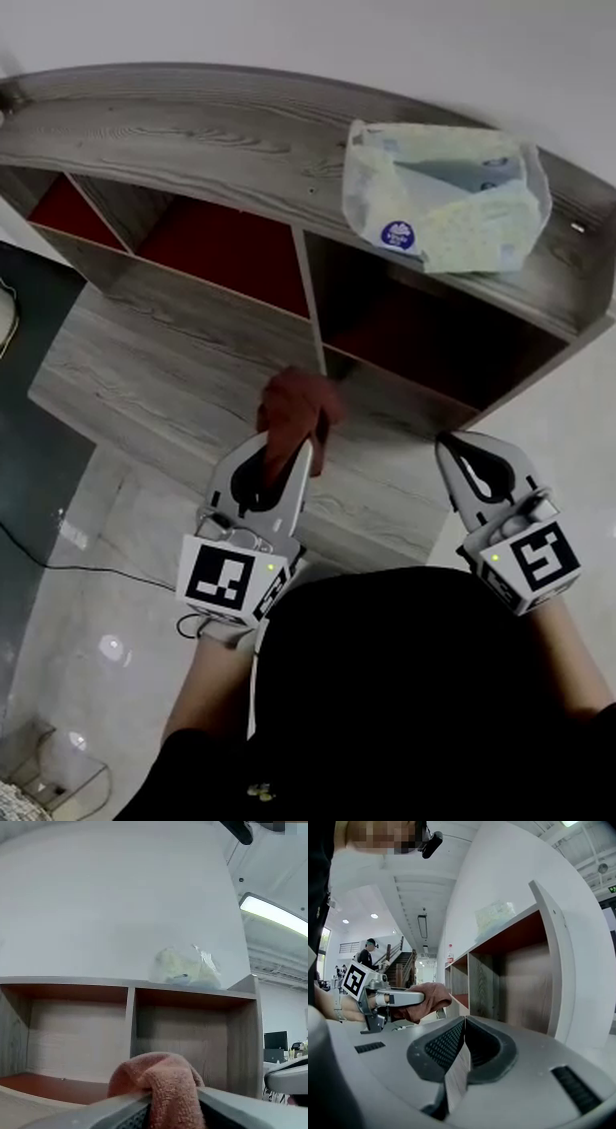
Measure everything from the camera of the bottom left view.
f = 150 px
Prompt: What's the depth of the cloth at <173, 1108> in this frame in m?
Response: 0.068

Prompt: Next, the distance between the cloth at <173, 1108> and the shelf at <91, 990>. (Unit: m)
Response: 0.265

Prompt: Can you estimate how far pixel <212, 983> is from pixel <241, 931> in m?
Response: 0.382

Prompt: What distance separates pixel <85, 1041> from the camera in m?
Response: 0.341

